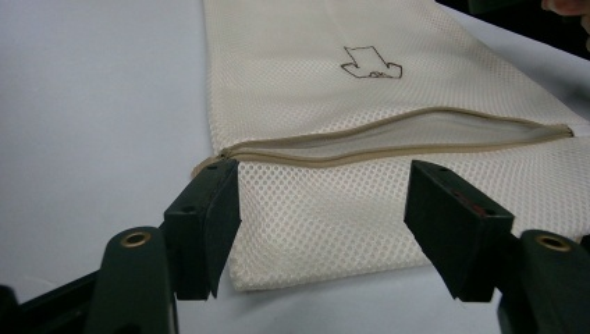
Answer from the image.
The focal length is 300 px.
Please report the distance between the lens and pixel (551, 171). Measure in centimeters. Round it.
21 cm
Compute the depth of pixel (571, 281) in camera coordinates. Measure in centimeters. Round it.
5 cm
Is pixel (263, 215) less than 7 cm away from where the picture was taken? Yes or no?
no
